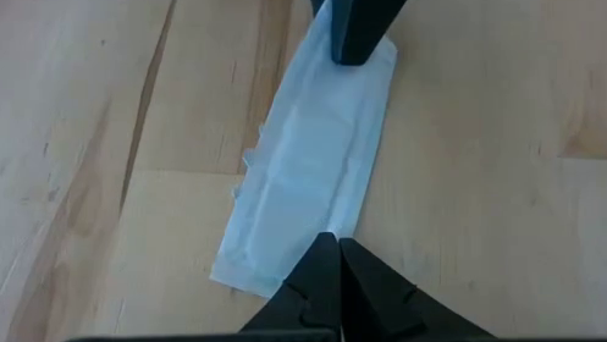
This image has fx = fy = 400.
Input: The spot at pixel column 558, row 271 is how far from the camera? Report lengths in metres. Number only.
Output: 0.089
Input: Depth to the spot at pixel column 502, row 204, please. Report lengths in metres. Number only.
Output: 0.095
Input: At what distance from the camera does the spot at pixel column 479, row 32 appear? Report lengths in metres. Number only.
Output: 0.116
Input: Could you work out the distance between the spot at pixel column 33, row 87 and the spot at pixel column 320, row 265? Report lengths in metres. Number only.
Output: 0.101
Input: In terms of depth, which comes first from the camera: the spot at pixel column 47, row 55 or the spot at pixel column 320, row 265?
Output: spot at pixel column 320, row 265
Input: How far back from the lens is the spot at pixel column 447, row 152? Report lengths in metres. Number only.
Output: 0.101
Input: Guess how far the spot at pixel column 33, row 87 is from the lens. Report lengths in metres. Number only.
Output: 0.119
